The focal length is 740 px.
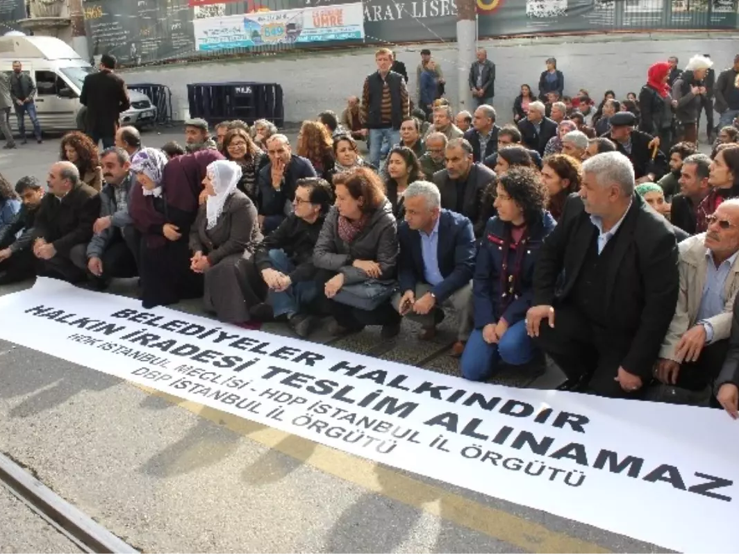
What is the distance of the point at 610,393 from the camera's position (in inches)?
172

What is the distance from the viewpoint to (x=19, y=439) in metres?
4.30

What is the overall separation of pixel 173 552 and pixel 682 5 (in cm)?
1516

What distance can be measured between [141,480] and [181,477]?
21cm

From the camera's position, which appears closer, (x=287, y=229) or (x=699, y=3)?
(x=287, y=229)

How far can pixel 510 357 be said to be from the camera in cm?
466

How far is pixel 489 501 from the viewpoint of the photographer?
357 cm

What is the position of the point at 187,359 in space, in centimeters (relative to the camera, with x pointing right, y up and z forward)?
(-132, -60, 533)

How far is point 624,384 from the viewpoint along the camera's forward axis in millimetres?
4213

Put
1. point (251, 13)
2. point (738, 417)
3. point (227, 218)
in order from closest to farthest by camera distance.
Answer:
1. point (738, 417)
2. point (227, 218)
3. point (251, 13)

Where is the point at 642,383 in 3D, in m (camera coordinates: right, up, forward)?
(1.55, -0.60, 4.24)

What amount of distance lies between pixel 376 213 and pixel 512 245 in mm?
1183

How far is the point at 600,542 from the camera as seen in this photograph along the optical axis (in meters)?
3.24

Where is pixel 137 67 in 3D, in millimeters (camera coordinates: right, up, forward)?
(-7133, 6429, 22661)

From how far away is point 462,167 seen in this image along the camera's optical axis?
6.38 m

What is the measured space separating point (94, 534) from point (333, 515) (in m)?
1.09

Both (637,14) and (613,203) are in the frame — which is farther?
(637,14)

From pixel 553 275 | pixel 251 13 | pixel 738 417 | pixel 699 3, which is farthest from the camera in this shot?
pixel 251 13

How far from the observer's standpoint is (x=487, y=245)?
195 inches

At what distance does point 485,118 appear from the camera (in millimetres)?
8332

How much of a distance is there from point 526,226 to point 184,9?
60.9 ft

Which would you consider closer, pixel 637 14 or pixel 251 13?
pixel 637 14

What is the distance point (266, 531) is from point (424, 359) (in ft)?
7.12
